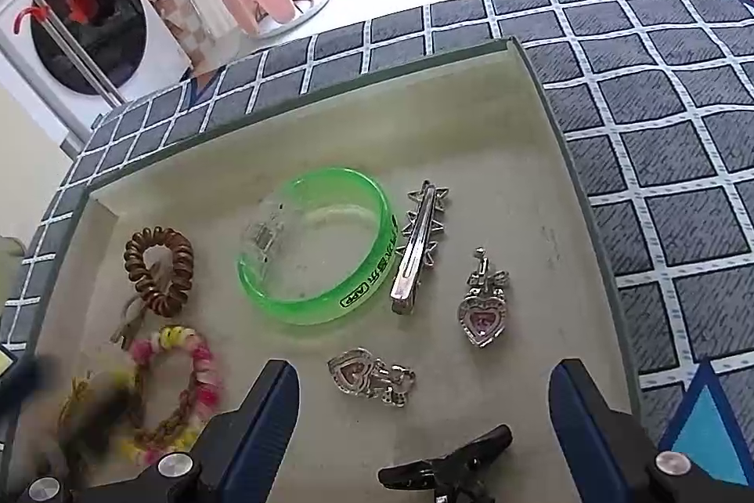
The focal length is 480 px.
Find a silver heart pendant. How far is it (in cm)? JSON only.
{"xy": [480, 315], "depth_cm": 17.3}
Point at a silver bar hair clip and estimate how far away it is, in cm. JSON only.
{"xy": [419, 255], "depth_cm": 19.0}
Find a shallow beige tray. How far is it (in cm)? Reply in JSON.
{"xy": [467, 121], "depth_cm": 23.1}
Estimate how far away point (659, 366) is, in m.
0.148
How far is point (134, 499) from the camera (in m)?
0.061
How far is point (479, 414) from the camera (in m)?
0.157
